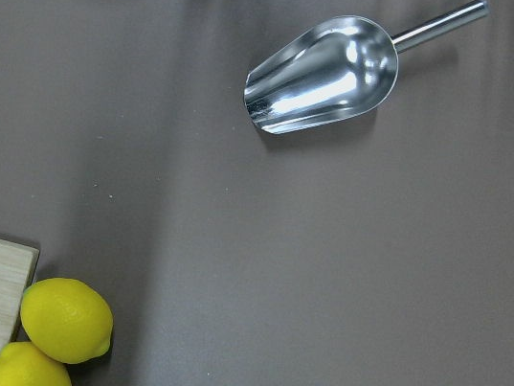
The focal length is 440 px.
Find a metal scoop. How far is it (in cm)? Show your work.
Location: (336, 72)
Edges: (353, 16), (382, 101)
Apparent size = √((382 - 353)² + (101 - 16)²) = 90 px
Actual size ≈ 8.6 cm
Depth = focal length · actual size / apparent size = 440 · 8.6 / 90 = 42.0 cm
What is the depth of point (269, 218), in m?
0.447
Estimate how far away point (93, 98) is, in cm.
46.0
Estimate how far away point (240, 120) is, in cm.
45.7
